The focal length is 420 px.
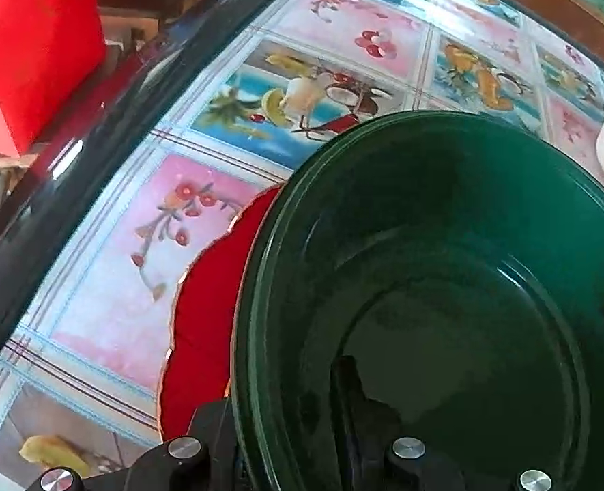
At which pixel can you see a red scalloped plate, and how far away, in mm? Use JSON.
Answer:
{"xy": [205, 343], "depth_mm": 139}

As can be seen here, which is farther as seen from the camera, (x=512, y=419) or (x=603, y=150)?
(x=603, y=150)

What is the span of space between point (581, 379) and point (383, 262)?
4.21 inches

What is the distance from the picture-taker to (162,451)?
0.074 meters

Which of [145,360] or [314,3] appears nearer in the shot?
[145,360]

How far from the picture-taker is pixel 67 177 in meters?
0.204

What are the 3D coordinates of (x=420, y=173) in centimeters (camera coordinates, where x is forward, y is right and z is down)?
(15.0, 4.4, -2.7)

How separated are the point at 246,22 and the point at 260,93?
0.100 metres

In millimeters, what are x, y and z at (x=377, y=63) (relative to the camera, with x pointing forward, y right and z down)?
(334, 65, -157)

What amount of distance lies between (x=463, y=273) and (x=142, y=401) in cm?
14.7

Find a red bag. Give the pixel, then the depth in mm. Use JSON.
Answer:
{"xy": [18, 29], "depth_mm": 368}

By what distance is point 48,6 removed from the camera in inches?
15.44

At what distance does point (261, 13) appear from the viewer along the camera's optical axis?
0.339 m

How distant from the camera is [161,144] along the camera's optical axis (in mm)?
237

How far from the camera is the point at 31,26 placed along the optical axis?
1.263 ft

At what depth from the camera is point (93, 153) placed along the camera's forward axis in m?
0.215

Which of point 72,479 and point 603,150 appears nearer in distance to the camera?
point 72,479

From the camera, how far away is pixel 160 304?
0.615 ft

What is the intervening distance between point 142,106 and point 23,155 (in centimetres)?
40.2
